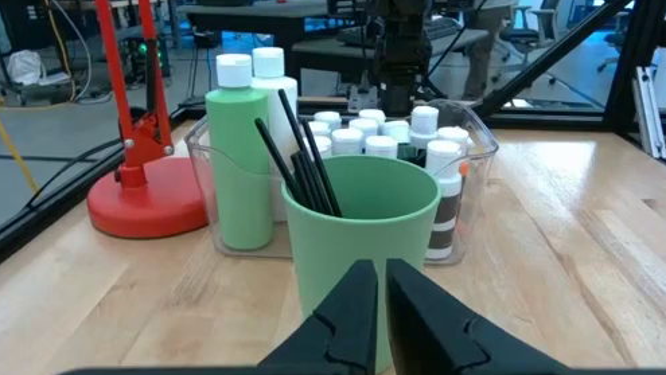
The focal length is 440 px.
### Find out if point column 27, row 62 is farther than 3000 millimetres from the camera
Yes

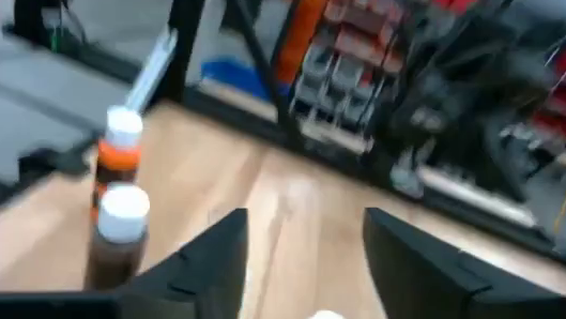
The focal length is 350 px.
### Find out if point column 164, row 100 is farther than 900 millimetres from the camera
No

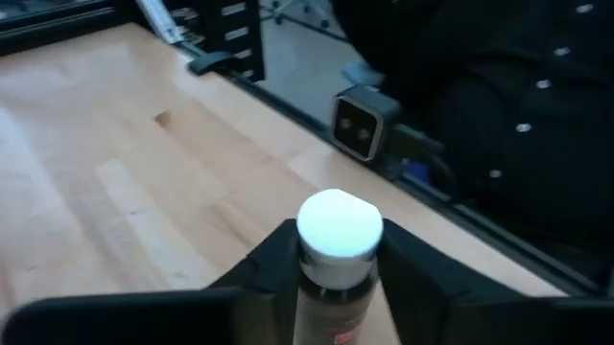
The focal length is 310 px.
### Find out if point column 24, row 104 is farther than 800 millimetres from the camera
No

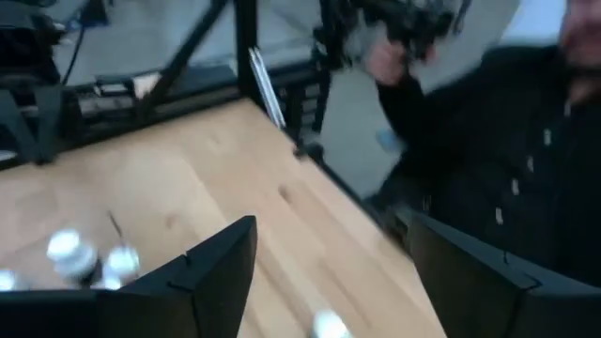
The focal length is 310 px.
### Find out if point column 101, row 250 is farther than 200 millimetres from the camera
Yes

